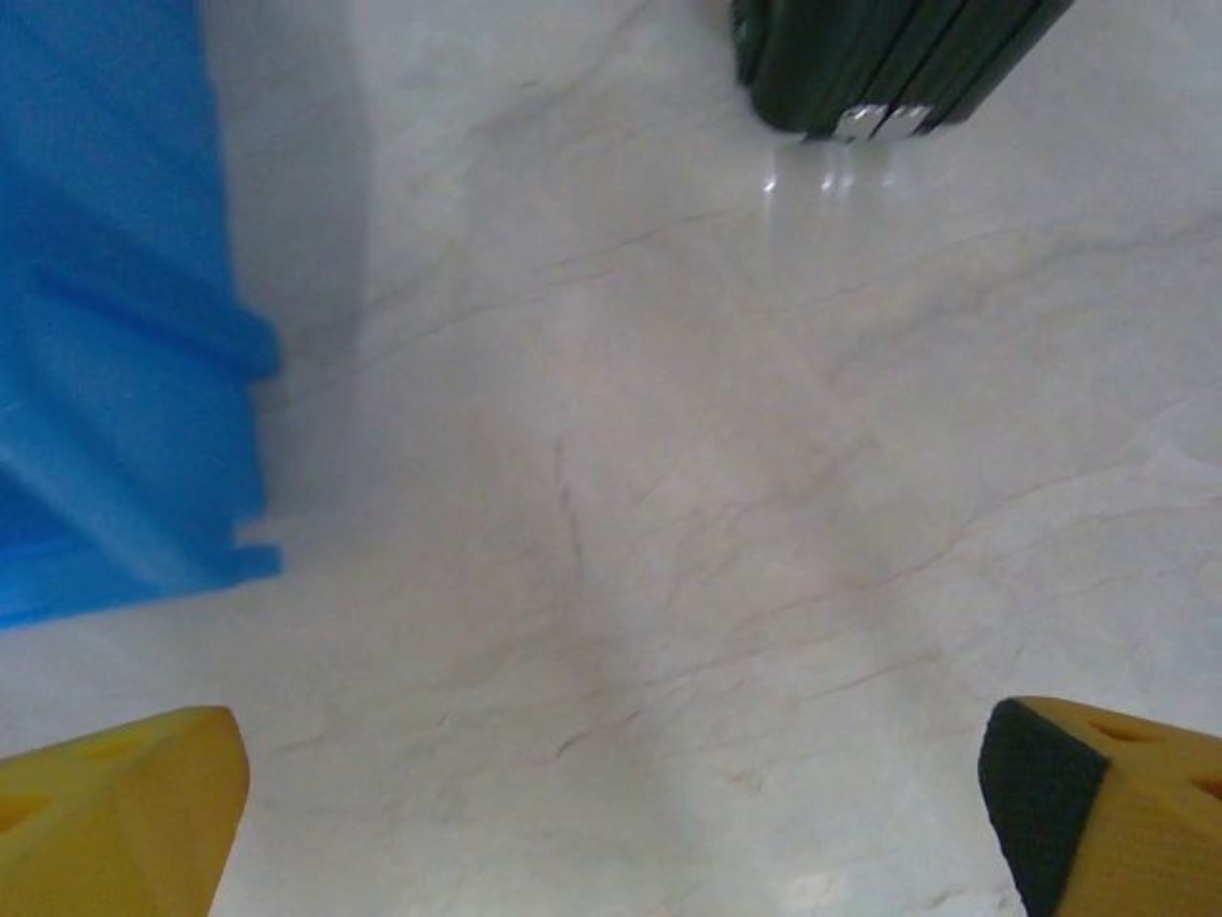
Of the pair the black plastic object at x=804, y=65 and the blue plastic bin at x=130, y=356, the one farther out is the black plastic object.
